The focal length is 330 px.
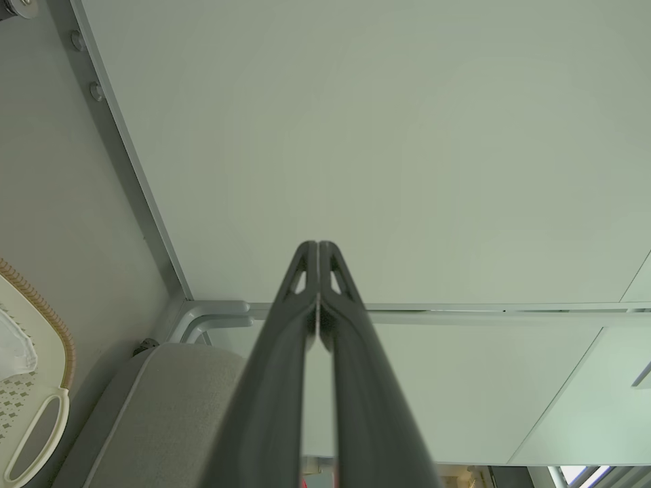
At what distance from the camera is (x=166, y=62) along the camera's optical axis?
0.551 meters

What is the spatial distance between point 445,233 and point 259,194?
418mm

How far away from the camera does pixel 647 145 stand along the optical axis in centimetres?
59.2

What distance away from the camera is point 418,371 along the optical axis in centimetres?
106.5

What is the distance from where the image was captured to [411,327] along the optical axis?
933 mm

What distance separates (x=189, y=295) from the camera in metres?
0.912

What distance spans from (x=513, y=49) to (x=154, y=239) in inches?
34.58

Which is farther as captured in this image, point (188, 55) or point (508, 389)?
point (508, 389)

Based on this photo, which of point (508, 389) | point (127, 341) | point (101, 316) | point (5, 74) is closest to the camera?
point (5, 74)

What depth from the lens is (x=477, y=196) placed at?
684 mm

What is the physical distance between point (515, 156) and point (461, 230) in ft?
0.609

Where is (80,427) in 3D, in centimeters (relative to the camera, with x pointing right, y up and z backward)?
(-46.9, -35.4, -60.4)

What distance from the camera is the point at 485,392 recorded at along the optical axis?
1.118 m

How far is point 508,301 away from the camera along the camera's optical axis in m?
0.870

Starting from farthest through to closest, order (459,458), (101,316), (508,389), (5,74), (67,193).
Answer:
(459,458) → (508,389) → (101,316) → (67,193) → (5,74)

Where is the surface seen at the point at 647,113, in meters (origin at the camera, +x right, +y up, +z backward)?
(0.550, 0.222, -0.559)

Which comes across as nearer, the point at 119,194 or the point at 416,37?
the point at 416,37

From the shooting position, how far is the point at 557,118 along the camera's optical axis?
57.4cm

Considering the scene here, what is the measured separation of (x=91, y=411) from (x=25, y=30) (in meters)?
0.700

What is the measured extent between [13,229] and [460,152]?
766 millimetres

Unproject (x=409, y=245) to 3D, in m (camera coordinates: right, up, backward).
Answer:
(0.193, -0.003, -0.777)

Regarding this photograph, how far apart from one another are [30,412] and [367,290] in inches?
27.12

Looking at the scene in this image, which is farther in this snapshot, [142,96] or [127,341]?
[127,341]
